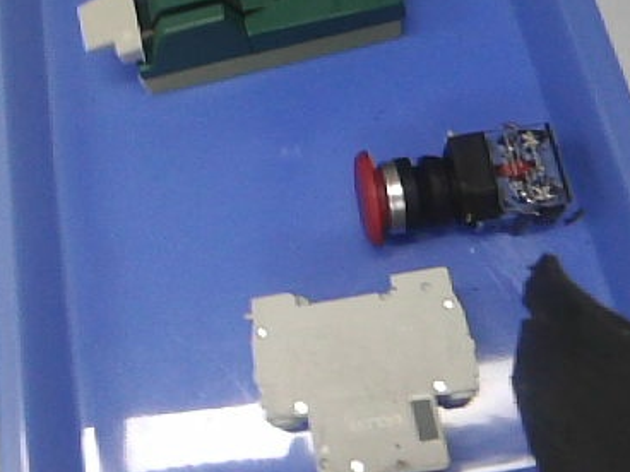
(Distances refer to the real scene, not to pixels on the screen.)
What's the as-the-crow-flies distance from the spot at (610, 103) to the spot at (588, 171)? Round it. Approximately 3 centimetres
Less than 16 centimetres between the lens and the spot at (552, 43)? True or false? False
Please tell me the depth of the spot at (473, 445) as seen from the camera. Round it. Approximately 32 centimetres
